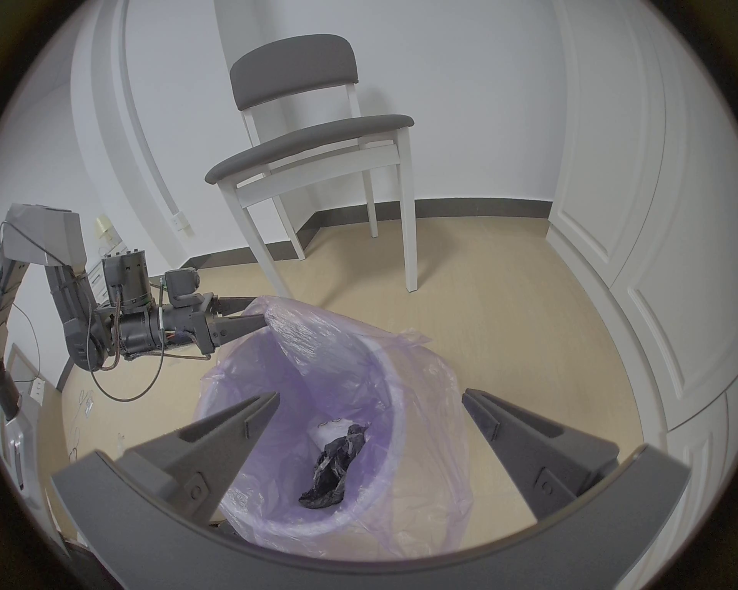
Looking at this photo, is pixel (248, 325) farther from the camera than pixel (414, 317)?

No

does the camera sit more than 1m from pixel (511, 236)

No

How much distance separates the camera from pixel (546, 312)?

0.432m

